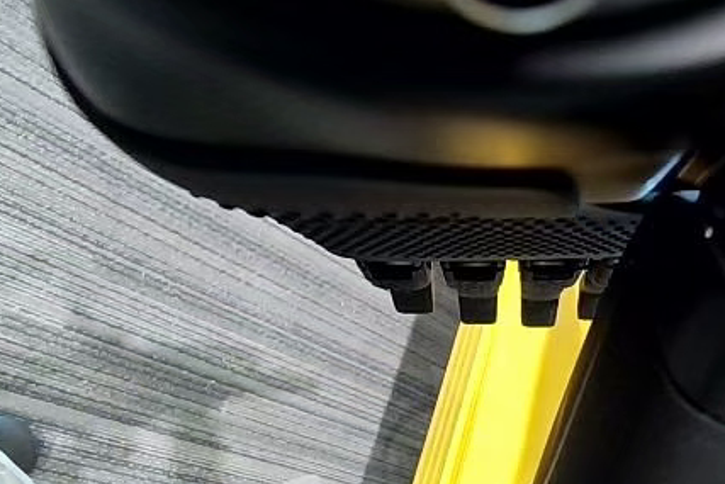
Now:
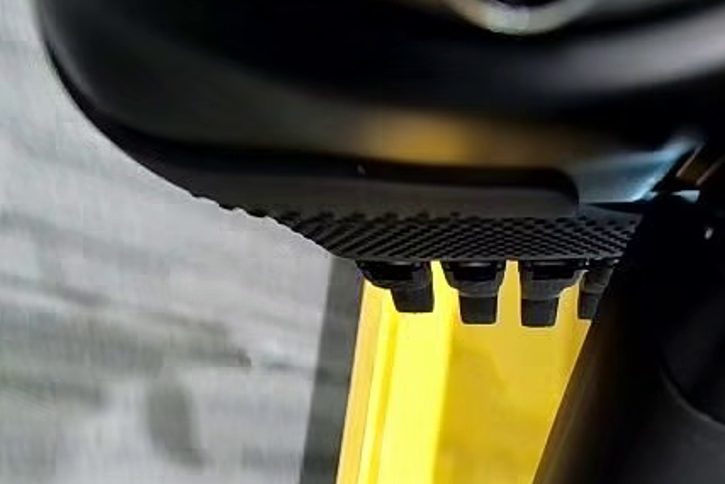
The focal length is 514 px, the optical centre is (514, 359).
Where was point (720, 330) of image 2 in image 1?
on the gripper
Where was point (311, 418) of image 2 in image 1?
out of view
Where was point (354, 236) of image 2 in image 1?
on the gripper
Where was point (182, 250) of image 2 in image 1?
[241, 372]
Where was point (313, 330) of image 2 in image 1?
[357, 465]
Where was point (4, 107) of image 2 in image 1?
[95, 219]
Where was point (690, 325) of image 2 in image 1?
on the gripper
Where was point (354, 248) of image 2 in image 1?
on the gripper
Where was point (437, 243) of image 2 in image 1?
on the gripper
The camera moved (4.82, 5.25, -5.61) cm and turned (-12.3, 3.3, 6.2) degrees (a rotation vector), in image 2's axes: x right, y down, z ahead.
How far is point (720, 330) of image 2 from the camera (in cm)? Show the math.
Same point in image 1: it moves with the camera, so can't triangulate
Depth ~ 6.0 cm
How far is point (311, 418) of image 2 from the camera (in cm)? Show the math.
Same point in image 1: out of view, so can't triangulate
Depth ~ 67.5 cm
